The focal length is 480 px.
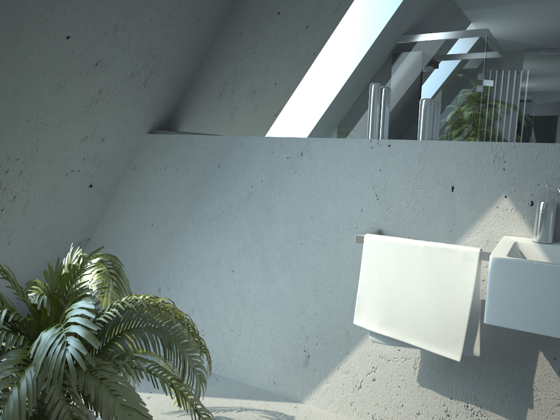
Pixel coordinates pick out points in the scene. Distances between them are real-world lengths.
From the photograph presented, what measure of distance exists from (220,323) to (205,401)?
383 millimetres

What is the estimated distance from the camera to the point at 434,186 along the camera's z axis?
6.09 ft

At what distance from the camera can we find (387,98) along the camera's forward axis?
6.67ft

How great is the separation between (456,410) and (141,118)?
1.96m

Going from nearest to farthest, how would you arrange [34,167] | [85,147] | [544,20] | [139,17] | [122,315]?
[122,315], [544,20], [139,17], [34,167], [85,147]

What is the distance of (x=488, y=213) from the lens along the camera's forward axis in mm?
1769

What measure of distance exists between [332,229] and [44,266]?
1730 millimetres

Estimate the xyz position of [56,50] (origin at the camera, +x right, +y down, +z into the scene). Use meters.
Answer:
(-0.86, -0.61, 1.85)

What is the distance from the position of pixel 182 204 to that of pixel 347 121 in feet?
3.13

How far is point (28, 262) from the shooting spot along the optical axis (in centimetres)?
264

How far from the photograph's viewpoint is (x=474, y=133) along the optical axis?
6.15ft

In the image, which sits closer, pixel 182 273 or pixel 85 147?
pixel 85 147

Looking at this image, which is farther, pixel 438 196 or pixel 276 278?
pixel 276 278

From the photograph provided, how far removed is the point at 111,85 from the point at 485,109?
1584 mm

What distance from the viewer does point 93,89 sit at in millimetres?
2120

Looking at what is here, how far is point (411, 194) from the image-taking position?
6.25ft

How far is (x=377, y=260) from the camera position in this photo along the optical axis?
1.79 m

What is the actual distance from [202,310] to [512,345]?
1457 millimetres

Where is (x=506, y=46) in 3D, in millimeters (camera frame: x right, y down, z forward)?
(835, -601, 1787)

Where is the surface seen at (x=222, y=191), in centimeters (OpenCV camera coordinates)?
(-28, -9, 237)

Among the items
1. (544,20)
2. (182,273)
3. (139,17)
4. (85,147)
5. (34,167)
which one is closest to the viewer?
(544,20)

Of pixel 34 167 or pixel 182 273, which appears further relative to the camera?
pixel 182 273

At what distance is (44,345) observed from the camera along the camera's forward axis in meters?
1.18
